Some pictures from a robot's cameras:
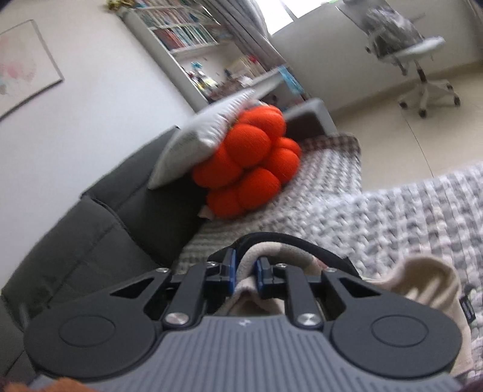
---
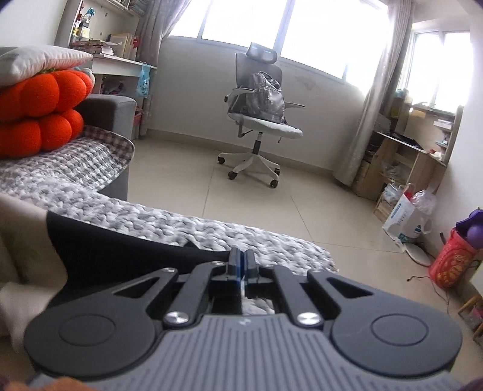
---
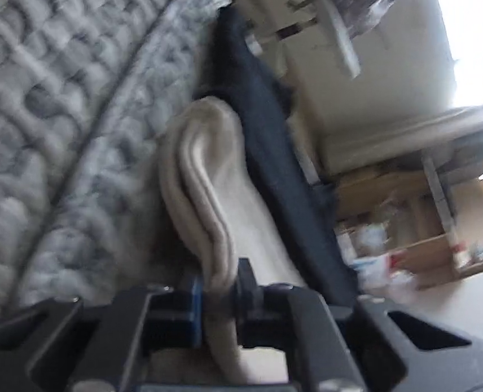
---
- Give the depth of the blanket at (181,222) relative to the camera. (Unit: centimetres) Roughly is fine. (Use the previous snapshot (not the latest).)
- Roughly 33 centimeters.
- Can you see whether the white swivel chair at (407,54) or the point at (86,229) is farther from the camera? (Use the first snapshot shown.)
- The white swivel chair at (407,54) sits farther back.
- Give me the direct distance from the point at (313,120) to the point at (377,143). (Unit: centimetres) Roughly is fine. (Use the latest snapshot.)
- It's about 44 centimeters.
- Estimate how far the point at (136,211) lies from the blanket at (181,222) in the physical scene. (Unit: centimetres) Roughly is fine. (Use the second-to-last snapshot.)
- About 7 centimeters apart.
